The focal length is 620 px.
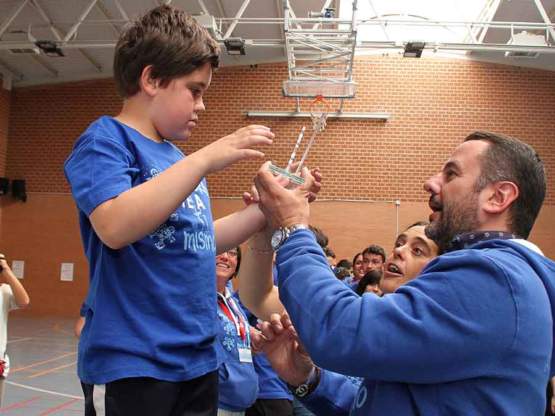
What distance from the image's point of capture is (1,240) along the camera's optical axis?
59.2 ft

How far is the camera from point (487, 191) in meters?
1.64

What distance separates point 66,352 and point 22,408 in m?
4.39

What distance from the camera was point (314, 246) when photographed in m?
1.61

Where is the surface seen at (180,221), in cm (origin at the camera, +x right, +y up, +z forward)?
(-26, -4, 170)

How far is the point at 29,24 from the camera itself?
14118 millimetres

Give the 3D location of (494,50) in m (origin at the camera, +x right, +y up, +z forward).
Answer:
(4.29, 3.12, 12.14)

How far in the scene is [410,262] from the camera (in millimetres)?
2867

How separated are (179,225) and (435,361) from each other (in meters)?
0.76

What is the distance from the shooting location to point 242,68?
17328 millimetres

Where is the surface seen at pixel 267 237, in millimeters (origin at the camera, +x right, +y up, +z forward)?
(-33, -98, 2058)

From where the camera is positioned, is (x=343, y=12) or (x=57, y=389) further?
(x=343, y=12)

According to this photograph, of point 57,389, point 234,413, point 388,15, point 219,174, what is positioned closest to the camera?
point 234,413

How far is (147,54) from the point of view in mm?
1762

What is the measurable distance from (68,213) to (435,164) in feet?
33.8

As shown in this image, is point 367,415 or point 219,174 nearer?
point 367,415

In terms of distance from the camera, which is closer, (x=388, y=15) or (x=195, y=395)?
(x=195, y=395)

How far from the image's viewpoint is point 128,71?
180 cm

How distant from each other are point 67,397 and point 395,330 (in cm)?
693

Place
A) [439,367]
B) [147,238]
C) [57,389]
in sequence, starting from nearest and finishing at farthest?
[439,367] < [147,238] < [57,389]

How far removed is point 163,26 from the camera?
1.76 meters

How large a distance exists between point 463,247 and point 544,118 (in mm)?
16392

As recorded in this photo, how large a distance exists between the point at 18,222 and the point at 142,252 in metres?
17.8
